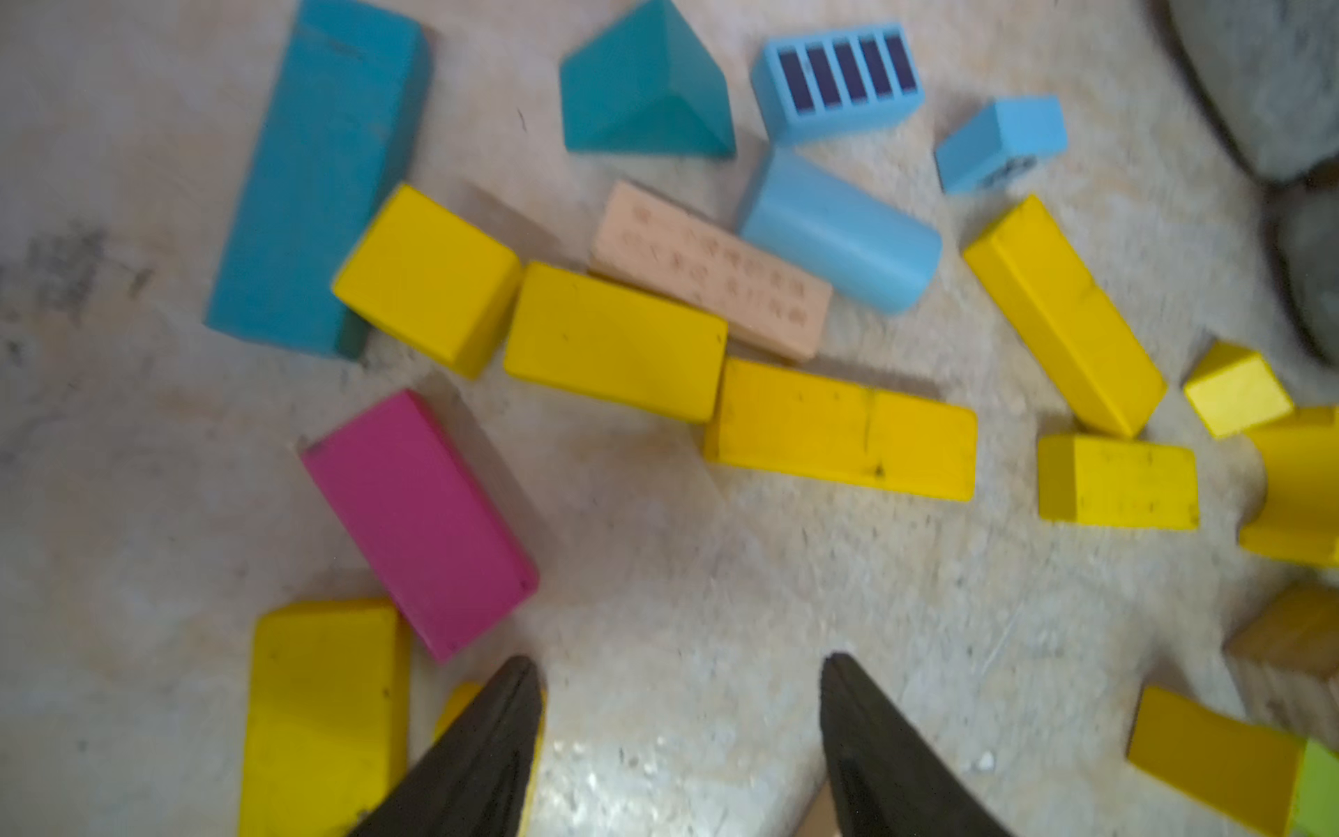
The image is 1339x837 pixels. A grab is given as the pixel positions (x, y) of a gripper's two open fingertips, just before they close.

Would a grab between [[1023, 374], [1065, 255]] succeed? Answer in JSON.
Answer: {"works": true}

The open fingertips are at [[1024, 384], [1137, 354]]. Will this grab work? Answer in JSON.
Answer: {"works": true}

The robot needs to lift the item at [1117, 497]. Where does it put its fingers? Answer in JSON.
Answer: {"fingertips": [[947, 309], [1105, 280]]}

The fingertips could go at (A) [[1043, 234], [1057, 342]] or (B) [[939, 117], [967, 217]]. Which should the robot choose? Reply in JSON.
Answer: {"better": "B", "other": "misses"}

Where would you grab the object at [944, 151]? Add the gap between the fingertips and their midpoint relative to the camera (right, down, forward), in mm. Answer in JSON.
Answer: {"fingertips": [[964, 105], [983, 227]], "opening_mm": 46, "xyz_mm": [114, -89, 181]}

